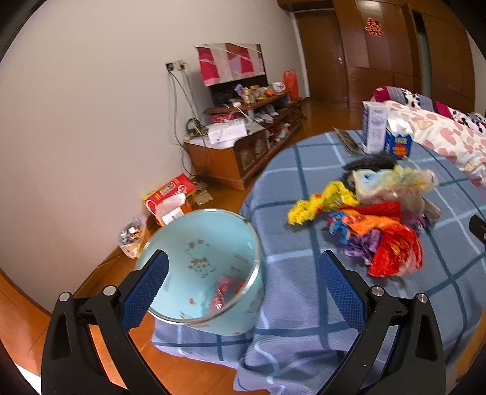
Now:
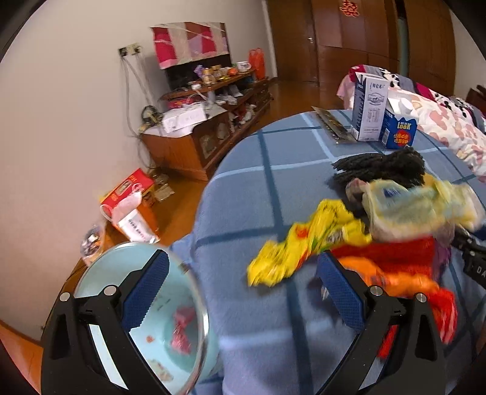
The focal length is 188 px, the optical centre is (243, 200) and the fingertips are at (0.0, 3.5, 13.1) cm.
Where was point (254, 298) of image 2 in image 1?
[290, 234]
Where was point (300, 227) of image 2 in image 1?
[317, 194]
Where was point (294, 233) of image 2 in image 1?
[313, 196]
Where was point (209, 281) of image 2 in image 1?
[262, 226]
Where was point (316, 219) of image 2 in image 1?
[326, 190]
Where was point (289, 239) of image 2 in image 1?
[311, 199]
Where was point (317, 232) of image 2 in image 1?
[326, 195]
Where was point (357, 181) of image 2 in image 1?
[351, 173]
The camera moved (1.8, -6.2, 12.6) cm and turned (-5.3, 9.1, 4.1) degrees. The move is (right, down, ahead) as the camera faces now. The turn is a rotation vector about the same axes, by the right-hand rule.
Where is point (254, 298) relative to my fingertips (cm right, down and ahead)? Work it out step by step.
In image 1: (290, 234)
Lens distortion: too large to triangulate
Estimated depth ≈ 14.4 cm
Right of the camera ≈ 0.9 cm
Down from the camera ≈ 8.3 cm
Offset = (right, down, depth) - fingertips = (0.9, 8.3, 14.4) - (0.0, 3.5, 13.1) = (0.9, 4.8, 1.3) cm
Between the fingers? no
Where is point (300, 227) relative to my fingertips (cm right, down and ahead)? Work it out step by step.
In image 1: (317, 194)
Lens distortion: small
Corrected for the turn = (317, 194) rotated by (5.3, -9.1, -4.1) degrees = (284, 173)
Disparity in y = 173 - 227 = -54 px
Pixels from centre = 173 - 200 = -27 px
Depth = (focal length × move down - pixels from centre × move ahead) / disparity = (188 × (-6.2) - (-27) × 12.6) / (-54) = (-1165.6 - (-340.2)) / (-54) = -825.4 / (-54) = 15.3 cm
Right of the camera ≈ 4.8 cm
Down from the camera ≈ 2.3 cm
Offset = (right, down, depth) - fingertips = (4.8, 2.3, 15.3) - (0.0, 3.5, 13.1) = (4.8, -1.2, 2.2) cm
Between the fingers? no
